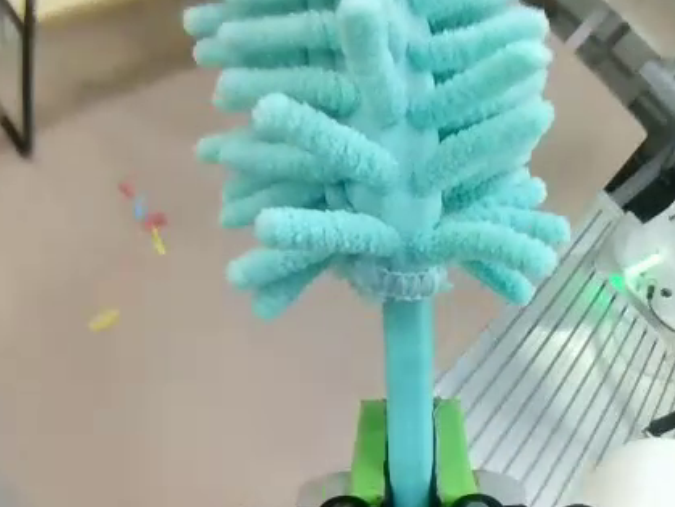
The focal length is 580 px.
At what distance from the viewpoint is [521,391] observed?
0.785 metres

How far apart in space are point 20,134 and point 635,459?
60.9 cm

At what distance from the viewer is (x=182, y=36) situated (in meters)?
0.682

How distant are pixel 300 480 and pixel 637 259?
794mm

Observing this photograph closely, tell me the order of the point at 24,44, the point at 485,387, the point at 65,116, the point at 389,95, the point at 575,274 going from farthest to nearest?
the point at 575,274
the point at 485,387
the point at 65,116
the point at 24,44
the point at 389,95

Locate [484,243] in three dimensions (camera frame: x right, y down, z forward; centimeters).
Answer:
(2.8, -0.2, 10.8)

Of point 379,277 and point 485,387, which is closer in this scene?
point 379,277

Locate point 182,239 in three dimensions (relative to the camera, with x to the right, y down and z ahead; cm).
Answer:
(-14.9, -1.5, 54.9)

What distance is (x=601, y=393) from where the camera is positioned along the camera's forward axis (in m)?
0.844

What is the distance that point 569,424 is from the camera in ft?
2.592

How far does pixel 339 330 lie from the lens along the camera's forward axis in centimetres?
56.5

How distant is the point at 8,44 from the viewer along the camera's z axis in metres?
0.575

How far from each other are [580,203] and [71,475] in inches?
30.20

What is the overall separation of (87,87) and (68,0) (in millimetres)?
177

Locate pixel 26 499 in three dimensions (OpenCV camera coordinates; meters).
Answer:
(-0.246, 0.183, 0.381)

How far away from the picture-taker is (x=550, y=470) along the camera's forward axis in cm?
73.3

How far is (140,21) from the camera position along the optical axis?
0.668 metres

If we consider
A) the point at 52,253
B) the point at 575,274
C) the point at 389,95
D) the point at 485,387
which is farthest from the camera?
the point at 575,274

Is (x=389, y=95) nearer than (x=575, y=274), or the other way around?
(x=389, y=95)

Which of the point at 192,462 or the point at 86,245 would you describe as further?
the point at 86,245

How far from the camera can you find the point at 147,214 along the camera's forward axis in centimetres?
54.4

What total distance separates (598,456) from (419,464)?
800mm

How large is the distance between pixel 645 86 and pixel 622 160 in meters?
1.142
